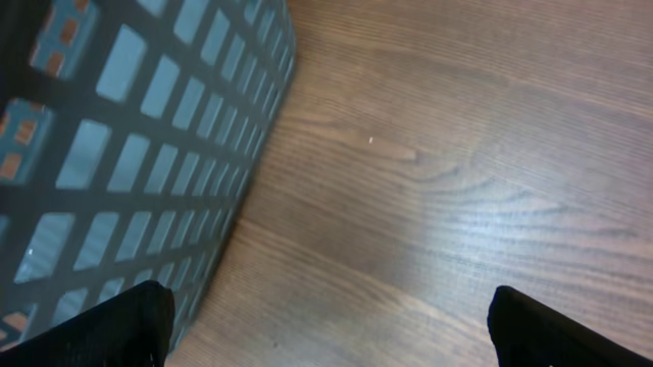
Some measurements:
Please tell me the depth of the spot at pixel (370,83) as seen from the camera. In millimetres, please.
approx. 323 mm
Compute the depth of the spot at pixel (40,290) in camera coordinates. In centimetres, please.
approx. 12.5 cm
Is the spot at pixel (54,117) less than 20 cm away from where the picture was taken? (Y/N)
Y
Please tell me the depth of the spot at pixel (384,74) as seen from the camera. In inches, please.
approx. 12.6 in
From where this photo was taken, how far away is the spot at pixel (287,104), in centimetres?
approx. 33.6 cm
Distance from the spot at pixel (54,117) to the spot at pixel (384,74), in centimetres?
approx. 27.1 cm
